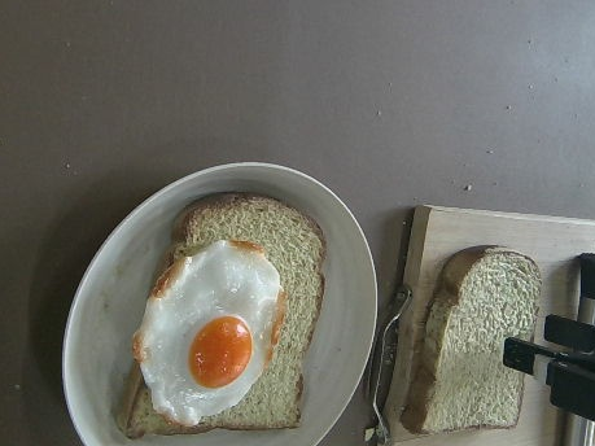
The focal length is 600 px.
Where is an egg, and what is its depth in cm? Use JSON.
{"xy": [206, 335], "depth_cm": 32.7}
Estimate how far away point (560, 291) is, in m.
0.530
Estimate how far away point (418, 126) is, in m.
0.438
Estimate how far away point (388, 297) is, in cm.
44.1
